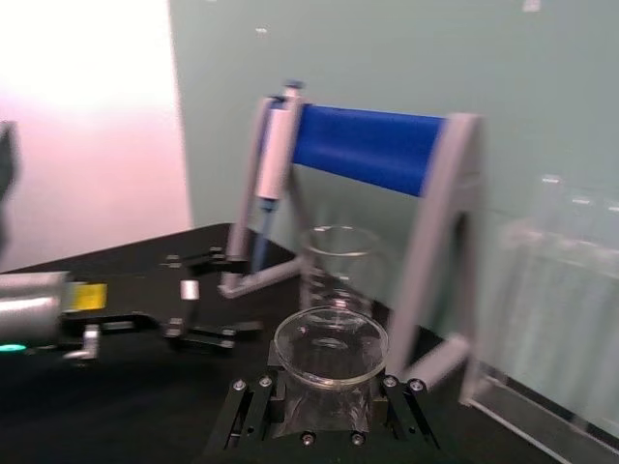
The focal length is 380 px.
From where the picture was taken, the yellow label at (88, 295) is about 296 millimeters away.
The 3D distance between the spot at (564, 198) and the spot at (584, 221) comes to 22 millimeters.
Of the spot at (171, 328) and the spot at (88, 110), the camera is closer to the spot at (171, 328).
